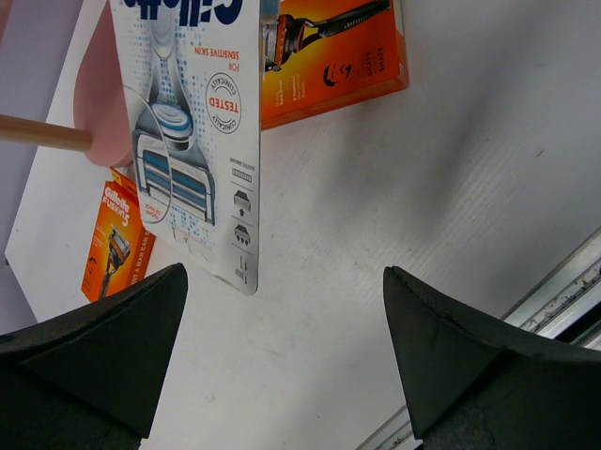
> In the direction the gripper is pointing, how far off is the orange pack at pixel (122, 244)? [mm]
203mm from the fingertips.
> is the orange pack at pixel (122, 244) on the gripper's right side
no
